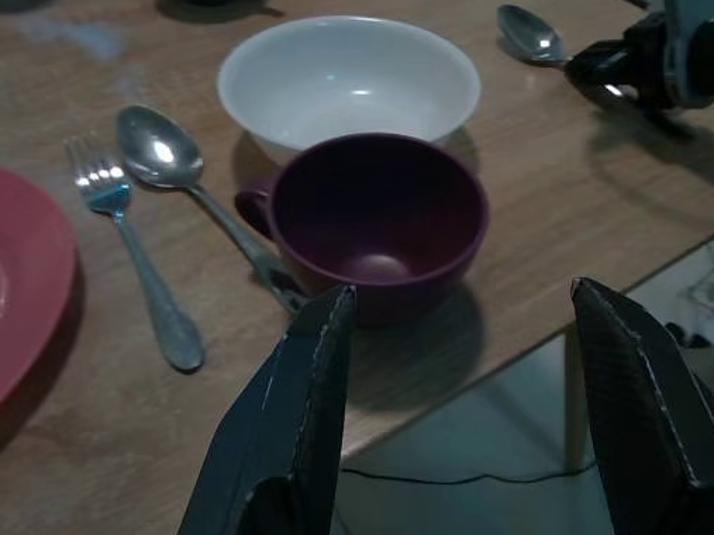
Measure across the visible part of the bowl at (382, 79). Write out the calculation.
Actual span ~ 16.5 cm
Endpoints: (219, 99), (475, 69)
Span in pixels = sqrt((475 - 219)**2 + (99 - 69)**2) = 258 px
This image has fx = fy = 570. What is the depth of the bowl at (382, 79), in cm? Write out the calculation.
Depth = focal length * actual span / span in pixels = 570 * 16.5 / 258 = 36.5 cm
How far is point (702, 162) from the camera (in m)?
0.391
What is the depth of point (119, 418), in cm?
23.8
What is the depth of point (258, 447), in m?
0.068
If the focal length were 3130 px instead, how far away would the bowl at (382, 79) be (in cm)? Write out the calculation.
Depth = focal length * actual span / span in pixels = 3130 * 16.5 / 258 = 200.2 cm
